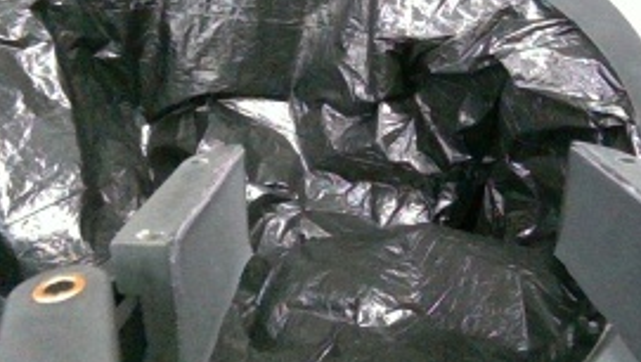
The surface at (x=351, y=74) or the crumpled bag at (x=381, y=259): which one is farther away from the camera?
surface at (x=351, y=74)
Which one is closer up, the surface at (x=637, y=91) or the surface at (x=580, y=254)?
surface at (x=580, y=254)
Estimate the distance between the camera and the surface at (x=554, y=171). Report lengths in millimetres. A rough figure will do. Just the number.
168
What distance separates the surface at (x=580, y=254) from the crumpled bag at (x=381, y=259) in millimetres? A rough figure will do. Just the number.
77
Report the depth value at the surface at (x=282, y=162). Report lengths in millimetres. A rough figure will do. Just the number.
244
distance from camera to the surface at (x=358, y=334) in millimetres? A rough figure will do. Just the number.
139
How far apart are the surface at (x=358, y=334) and the surface at (x=637, y=91) in real space, point to point in millimetres? A rough figure will do. Just the number.
99
Please report the distance between the lens and the surface at (x=145, y=192). Report lengths in millimetres. A rough figure will do. Just the number.
214
